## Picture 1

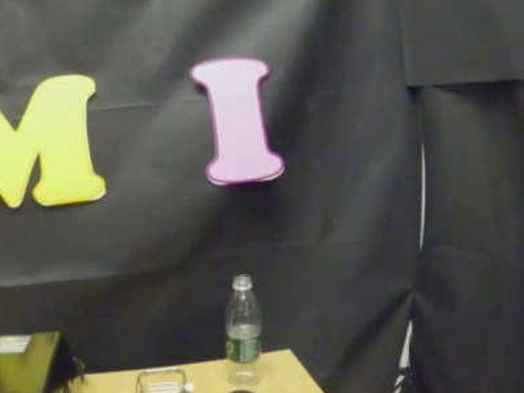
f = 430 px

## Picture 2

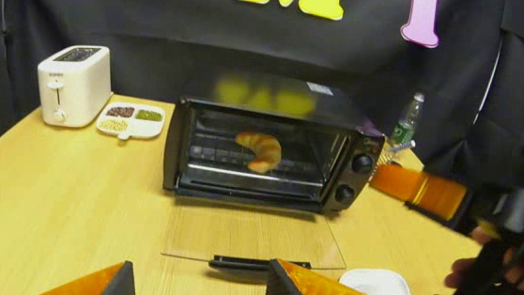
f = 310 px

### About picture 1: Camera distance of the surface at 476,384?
About 850 mm

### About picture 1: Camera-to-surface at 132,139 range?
About 850 mm

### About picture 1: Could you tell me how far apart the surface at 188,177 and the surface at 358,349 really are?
About 671 mm

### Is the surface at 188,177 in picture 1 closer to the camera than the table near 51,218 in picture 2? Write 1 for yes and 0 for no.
0

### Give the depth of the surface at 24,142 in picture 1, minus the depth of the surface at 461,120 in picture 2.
-172 mm

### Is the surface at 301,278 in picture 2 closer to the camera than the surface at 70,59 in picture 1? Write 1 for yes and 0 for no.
1

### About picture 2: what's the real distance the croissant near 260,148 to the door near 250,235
About 152 mm

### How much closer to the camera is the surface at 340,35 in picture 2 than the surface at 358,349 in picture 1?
255 mm

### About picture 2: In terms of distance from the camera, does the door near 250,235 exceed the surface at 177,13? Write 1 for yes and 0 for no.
0

